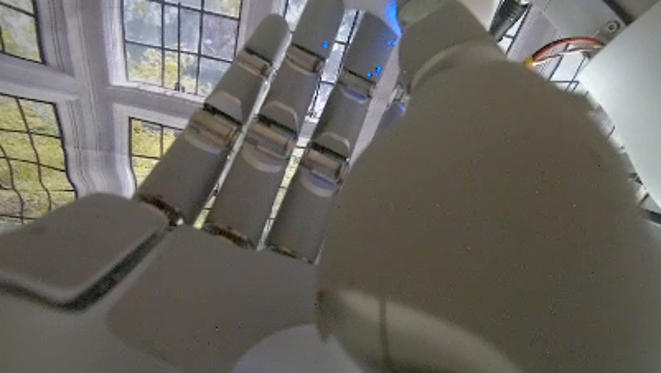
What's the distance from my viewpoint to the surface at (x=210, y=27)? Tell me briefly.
Its depth is about 53.6 cm.
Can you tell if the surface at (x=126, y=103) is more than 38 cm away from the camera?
Yes.
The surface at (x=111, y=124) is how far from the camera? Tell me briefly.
The surface at (x=111, y=124) sits about 61.7 cm away.
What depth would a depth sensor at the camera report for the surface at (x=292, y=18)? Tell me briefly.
The camera is 54.9 cm from the surface at (x=292, y=18).
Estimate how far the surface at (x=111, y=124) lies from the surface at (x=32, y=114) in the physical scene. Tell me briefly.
Estimated: 12.5 cm.
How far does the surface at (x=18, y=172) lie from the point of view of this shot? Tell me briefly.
Depth: 66.4 cm.
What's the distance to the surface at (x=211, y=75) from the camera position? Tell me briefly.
58.5 cm.
